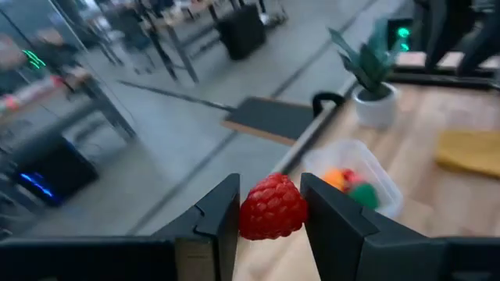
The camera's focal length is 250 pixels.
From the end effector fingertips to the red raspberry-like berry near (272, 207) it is 18 millimeters.
